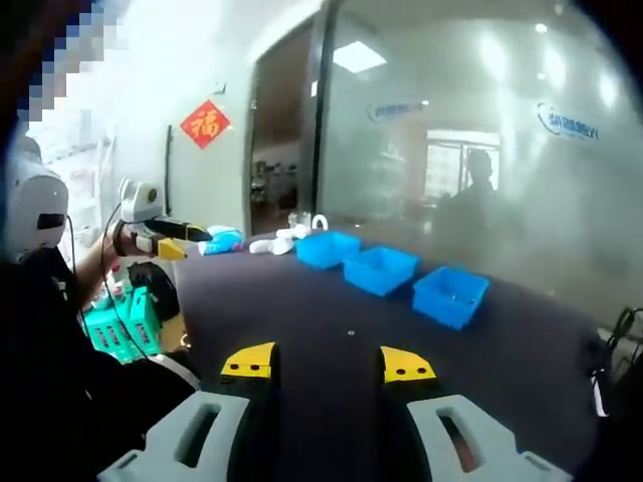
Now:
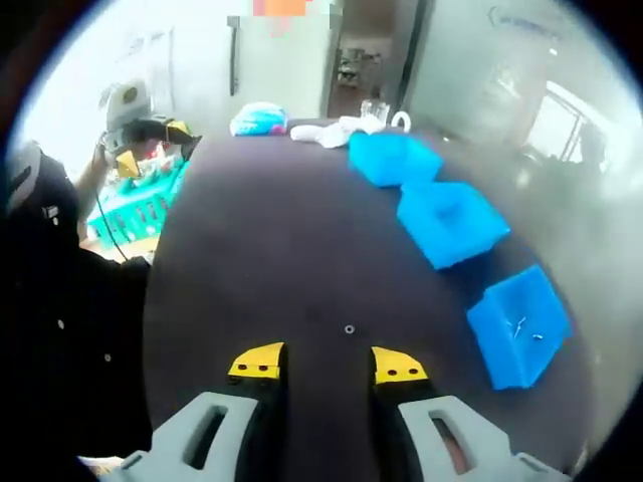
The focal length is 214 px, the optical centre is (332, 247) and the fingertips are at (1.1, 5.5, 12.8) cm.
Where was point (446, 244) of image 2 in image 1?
[384, 279]
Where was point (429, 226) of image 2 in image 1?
[369, 274]
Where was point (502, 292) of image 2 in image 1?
[429, 283]
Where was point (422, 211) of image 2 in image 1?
[361, 268]
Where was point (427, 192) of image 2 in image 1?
[359, 258]
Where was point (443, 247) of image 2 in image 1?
[383, 281]
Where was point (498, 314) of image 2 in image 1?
[436, 295]
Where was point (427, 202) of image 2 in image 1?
[362, 263]
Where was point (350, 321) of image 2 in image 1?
[348, 329]
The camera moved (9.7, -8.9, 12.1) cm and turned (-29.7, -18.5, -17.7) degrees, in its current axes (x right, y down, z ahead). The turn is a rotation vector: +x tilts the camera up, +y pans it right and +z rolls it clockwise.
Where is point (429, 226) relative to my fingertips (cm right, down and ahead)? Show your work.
Match in image 1: (369, 274)
Lens distortion: small
Corrected for the turn = (369, 274) rotated by (29.7, 18.5, 17.7) degrees = (459, 181)
Shift in y = 181 - 226 = -45 px
Pixels from centre = 181 - 247 = -66 px
Depth = (focal length × move down - pixels from centre × move ahead) / shift = (214 × (-8.9) - (-66) × 12.1) / (-45) = (-1904.6 - (-798.6)) / (-45) = -1106 / (-45) = 24.6 cm
Right of the camera ≈ 12.1 cm
Down from the camera ≈ -2.7 cm
Offset = (right, down, depth) - fingertips = (12.1, -2.7, 24.6) - (1.1, 5.5, 12.8) = (11.0, -8.2, 11.8) cm
Between the fingers? no
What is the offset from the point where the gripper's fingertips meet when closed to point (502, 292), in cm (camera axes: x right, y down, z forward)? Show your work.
Match in image 1: (429, 283)
Lens distortion: large, but it mostly cancels out here
Corrected for the turn = (429, 283) rotated by (29.7, 18.5, 17.7) degrees = (531, 214)
Shift in y = 214 - 292 = -78 px
Pixels from centre = 214 - 247 = -33 px
Depth = (focal length × move down - pixels from centre × move ahead) / shift = (214 × (-8.9) - (-33) × 12.1) / (-78) = (-1904.6 - (-399.3)) / (-78) = -1505.3 / (-78) = 19.3 cm
Right of the camera ≈ 20.6 cm
Down from the camera ≈ 5.4 cm
Offset = (right, down, depth) - fingertips = (20.6, 5.4, 19.3) - (1.1, 5.5, 12.8) = (19.5, -0.1, 6.5) cm
Between the fingers? no
